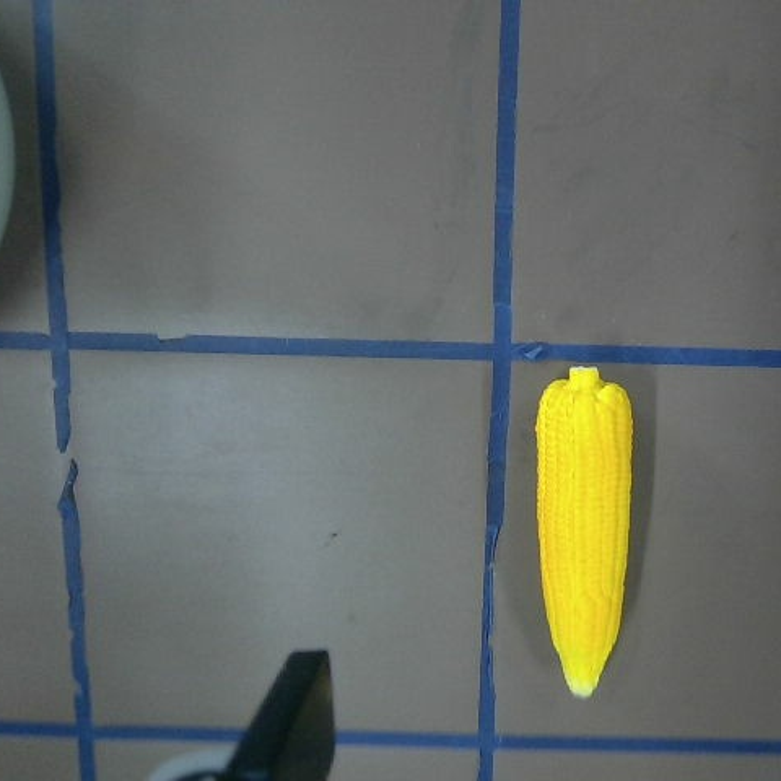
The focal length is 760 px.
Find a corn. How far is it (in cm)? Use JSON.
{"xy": [583, 427], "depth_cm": 37.6}
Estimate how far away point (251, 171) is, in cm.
39.7
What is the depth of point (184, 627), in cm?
44.2
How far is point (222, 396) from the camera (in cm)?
41.8
